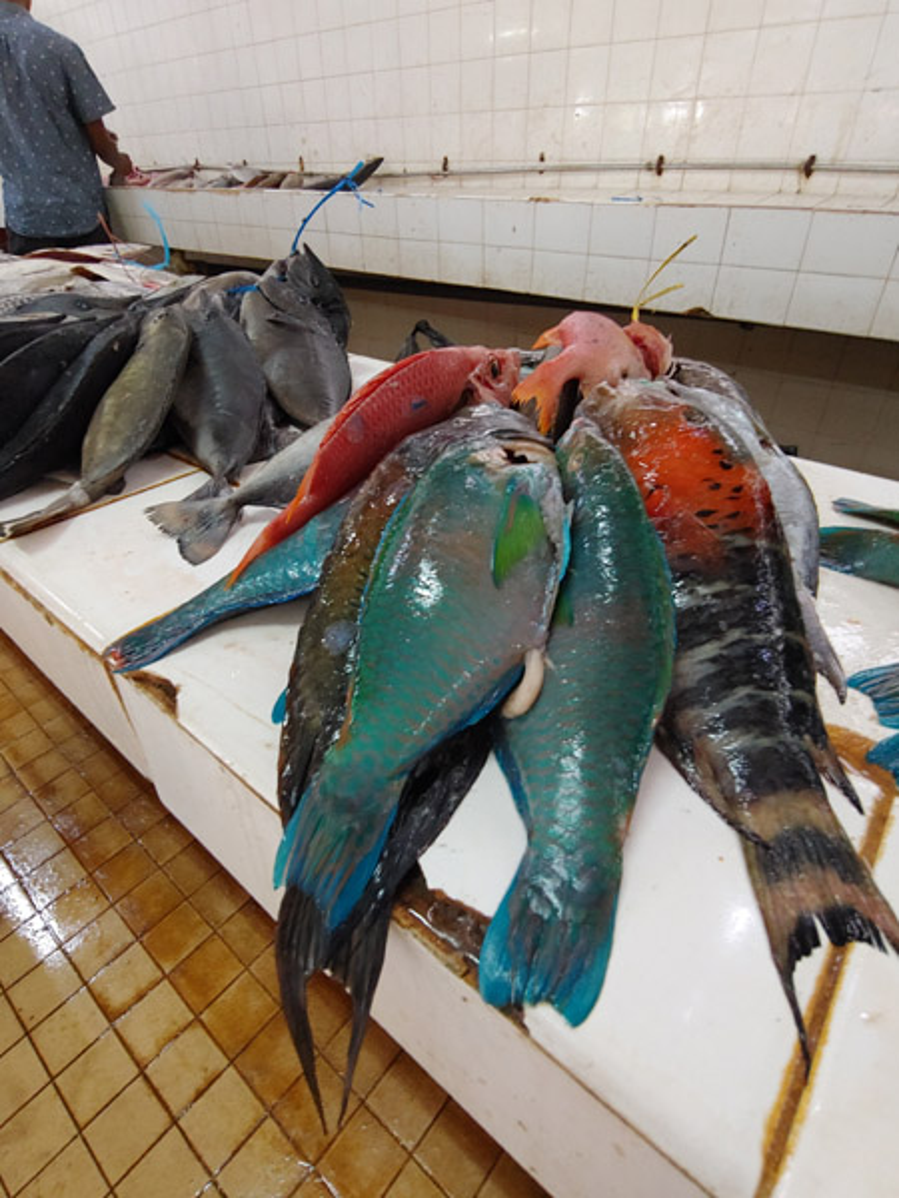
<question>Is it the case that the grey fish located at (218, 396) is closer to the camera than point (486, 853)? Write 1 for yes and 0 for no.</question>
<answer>0</answer>
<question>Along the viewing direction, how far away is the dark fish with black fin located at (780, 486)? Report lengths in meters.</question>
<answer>0.524 m</answer>
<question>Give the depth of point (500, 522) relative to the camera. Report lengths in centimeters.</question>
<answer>39.4 cm</answer>
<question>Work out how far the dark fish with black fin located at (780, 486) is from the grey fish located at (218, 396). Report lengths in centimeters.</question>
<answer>55.5 cm</answer>
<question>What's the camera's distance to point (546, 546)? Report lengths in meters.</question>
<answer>0.388 m</answer>
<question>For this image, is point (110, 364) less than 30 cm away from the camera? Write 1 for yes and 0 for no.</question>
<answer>0</answer>
